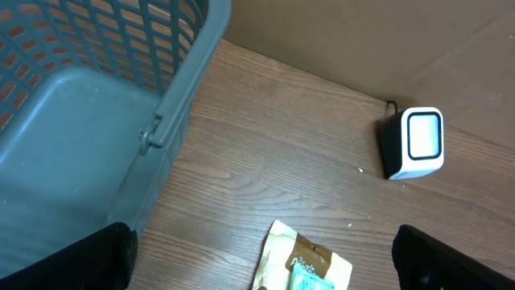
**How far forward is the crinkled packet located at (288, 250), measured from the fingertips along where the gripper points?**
About 23.0 cm along the axis.

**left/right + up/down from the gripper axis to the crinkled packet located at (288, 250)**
Go 4.7 cm to the right and 26.0 cm down.

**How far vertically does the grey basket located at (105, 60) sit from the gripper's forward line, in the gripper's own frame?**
It's 1.7 cm up.

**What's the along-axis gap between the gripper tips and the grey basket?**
It's 33.3 cm.

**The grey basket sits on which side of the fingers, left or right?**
That's left.

